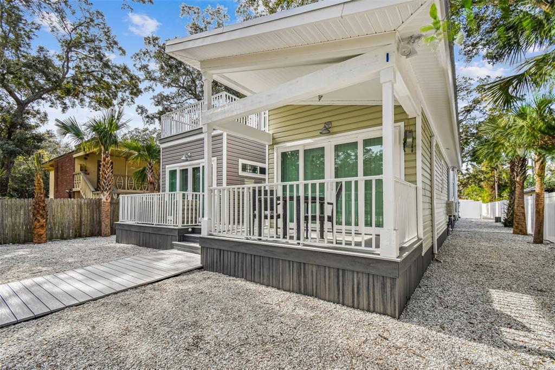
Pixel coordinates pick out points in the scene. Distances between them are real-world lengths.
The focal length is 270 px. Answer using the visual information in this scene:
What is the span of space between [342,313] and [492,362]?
1.36 m

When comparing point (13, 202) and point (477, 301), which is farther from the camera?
point (13, 202)

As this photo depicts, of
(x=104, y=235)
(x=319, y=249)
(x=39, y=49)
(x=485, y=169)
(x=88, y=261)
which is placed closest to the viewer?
(x=319, y=249)

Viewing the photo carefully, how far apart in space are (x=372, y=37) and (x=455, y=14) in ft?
5.53

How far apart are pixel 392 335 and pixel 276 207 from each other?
6.75 ft

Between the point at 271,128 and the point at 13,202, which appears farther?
the point at 13,202

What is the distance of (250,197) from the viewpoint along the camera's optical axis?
4.44m

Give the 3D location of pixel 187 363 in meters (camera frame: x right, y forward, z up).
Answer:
(-0.74, 2.24, -1.45)

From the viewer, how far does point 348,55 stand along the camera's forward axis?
3.56 m

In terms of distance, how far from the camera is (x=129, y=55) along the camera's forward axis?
604 inches

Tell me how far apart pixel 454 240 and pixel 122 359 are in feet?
31.9

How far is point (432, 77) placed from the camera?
4336 mm

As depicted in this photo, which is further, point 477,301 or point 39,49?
point 39,49

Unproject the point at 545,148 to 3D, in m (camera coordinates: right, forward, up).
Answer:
(6.89, 7.04, 0.94)

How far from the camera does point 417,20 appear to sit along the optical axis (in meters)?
2.98

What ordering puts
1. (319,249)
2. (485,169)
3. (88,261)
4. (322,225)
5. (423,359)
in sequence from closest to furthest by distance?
(423,359), (319,249), (322,225), (88,261), (485,169)

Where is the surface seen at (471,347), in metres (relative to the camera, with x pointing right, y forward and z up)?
(1.77, 2.51, -1.49)

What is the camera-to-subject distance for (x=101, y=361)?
225cm

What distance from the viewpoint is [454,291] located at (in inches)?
157

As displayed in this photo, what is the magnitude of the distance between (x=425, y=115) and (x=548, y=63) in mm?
2299

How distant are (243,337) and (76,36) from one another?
17.1 m

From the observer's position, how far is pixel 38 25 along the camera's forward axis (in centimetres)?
1238

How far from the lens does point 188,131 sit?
30.0 ft
